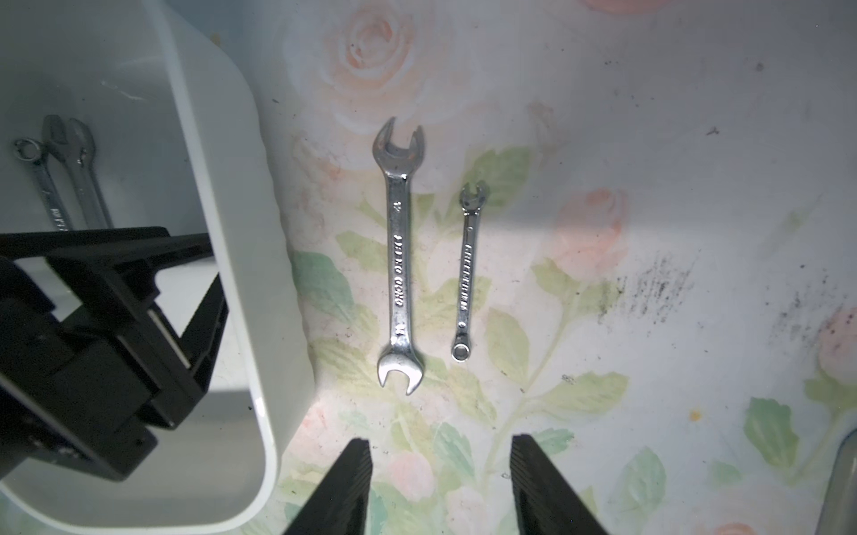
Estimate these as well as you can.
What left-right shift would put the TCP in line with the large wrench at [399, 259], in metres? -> left 0.020 m
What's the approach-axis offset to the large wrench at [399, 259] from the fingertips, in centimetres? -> around 10.0 cm
